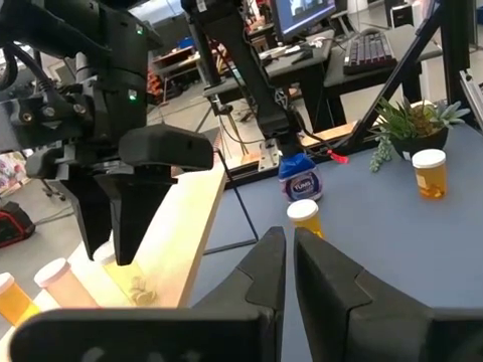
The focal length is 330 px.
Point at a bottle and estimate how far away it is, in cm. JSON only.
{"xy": [300, 177], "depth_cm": 58.1}
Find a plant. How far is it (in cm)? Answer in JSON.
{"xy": [410, 121], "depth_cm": 56.4}
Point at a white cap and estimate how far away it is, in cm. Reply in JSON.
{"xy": [428, 159], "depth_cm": 48.4}
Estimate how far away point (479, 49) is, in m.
3.181
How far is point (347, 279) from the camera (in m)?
0.068
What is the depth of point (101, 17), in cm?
25.6
